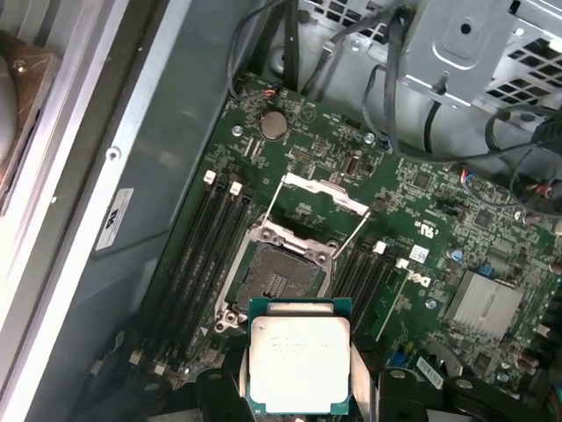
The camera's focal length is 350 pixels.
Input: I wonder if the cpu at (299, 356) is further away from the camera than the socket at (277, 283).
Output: No
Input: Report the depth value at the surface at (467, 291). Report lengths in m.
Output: 0.269
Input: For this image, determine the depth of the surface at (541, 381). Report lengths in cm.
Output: 28.0
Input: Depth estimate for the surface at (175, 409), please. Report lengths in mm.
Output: 94
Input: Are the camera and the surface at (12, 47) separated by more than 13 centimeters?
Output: Yes
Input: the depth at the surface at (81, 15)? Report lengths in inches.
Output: 11.0
